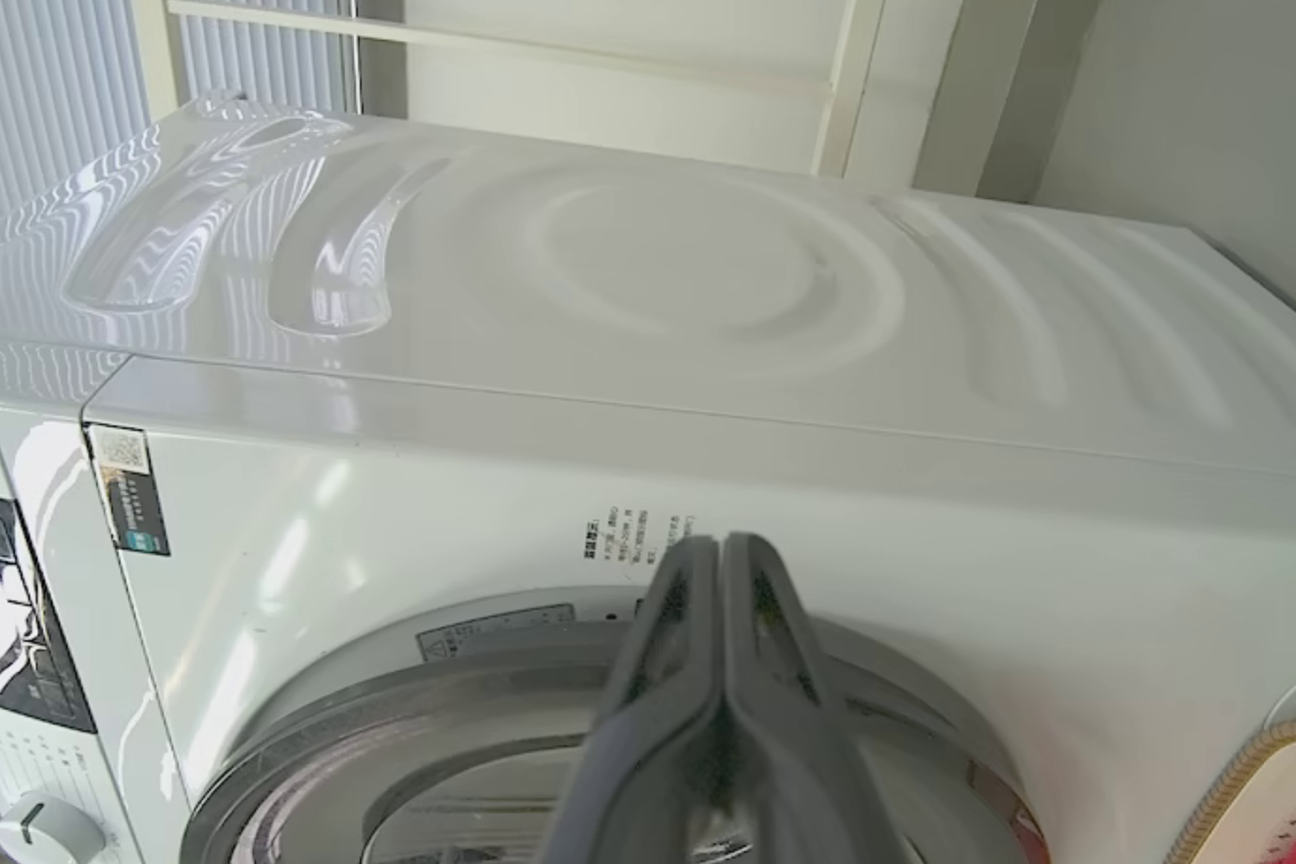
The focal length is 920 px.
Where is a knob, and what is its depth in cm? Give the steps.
Location: (53, 834)
Endpoints: (8, 812), (89, 860)
Span in the image = √((89 − 8)² + (860 − 812)²) = 94 px
Real span ≈ 5.4 cm
Depth = focal length × real span ÷ span in the image = 920 × 5.4 ÷ 94 = 52.9 cm
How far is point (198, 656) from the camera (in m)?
0.464
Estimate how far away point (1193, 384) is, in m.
0.537
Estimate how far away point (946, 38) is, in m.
1.321
